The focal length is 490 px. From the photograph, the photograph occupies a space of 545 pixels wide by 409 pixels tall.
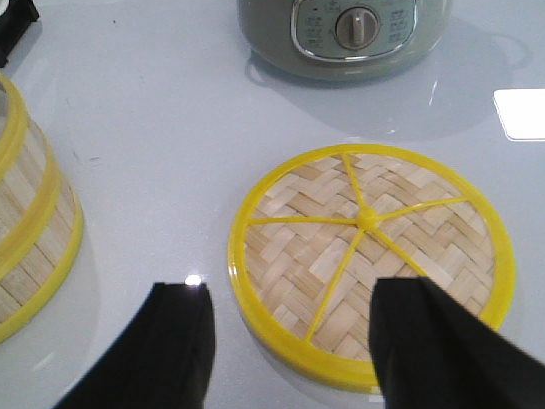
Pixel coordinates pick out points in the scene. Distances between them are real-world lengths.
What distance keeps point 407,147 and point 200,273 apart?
23.2 cm

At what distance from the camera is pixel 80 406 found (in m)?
0.074

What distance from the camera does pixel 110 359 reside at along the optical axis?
8.5 centimetres

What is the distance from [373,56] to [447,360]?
439 millimetres

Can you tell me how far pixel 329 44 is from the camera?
47.3 centimetres

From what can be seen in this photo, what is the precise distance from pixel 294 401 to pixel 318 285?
77 millimetres

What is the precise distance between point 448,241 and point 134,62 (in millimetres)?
427

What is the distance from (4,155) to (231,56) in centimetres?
33.0

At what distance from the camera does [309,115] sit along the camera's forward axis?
0.515 meters

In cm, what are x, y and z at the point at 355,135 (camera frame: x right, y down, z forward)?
(8.4, -7.0, 49.2)

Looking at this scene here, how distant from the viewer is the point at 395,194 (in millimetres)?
396

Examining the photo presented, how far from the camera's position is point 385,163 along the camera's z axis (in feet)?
1.410

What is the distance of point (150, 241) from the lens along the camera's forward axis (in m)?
0.428

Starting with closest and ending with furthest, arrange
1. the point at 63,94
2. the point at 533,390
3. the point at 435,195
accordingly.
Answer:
1. the point at 533,390
2. the point at 435,195
3. the point at 63,94

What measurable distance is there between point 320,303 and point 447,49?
376mm

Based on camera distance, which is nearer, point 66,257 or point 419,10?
point 66,257

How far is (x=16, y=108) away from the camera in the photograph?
1.137 ft

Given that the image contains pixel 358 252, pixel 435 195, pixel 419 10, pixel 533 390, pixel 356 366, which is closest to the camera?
pixel 533 390

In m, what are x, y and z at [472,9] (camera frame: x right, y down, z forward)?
(0.255, -0.249, 0.619)

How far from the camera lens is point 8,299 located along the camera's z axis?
36.4cm

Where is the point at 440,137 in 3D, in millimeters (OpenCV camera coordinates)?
(165, -66, 481)

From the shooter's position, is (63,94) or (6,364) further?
(63,94)

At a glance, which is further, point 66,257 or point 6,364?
point 66,257
